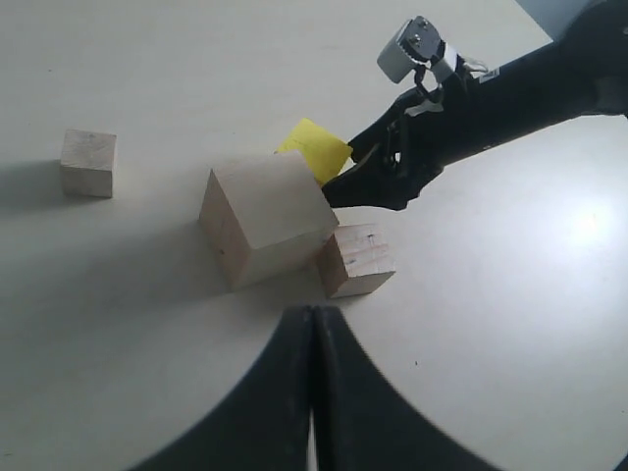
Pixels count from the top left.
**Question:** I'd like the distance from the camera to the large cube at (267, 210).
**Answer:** Roughly 37.2cm.

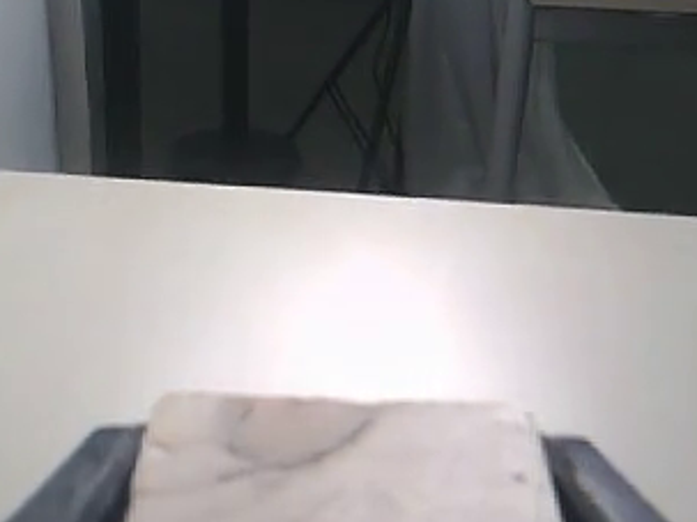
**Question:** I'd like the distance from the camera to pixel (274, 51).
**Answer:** Roughly 318.3cm.

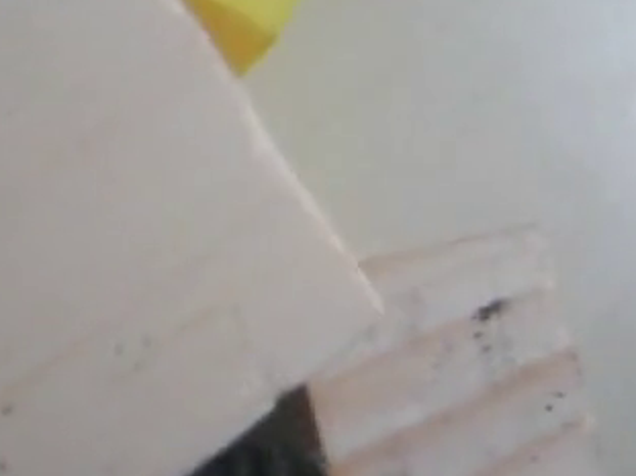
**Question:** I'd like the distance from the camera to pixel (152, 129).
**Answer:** Roughly 11.6cm.

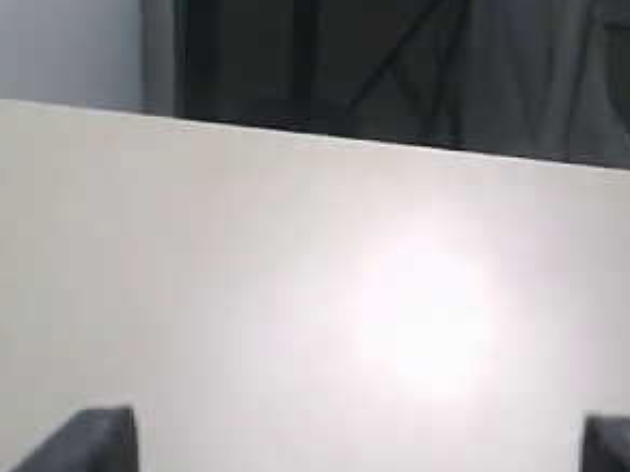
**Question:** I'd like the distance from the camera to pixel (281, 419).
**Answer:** Roughly 54.2cm.

